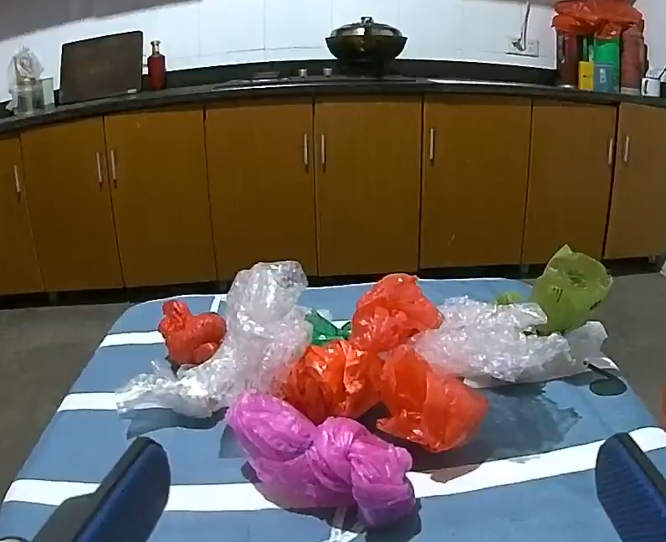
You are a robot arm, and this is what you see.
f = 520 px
**Kindly provide the distance between the spot at pixel column 305, row 43 and the spot at pixel column 474, row 530. [m] A rough figure will do.**
2.2 meters

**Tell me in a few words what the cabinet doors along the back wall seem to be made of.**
Brown wood or wood-look panels

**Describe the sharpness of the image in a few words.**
Slightly soft, but mostly clear

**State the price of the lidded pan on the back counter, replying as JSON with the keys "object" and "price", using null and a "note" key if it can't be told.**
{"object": "lidded pan", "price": null, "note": "The price can't be told from the photo."}

**In this photo, does the pink bag at column 325, row 466 lie less than 0.1 meters from the point the shot was taken from?**
no

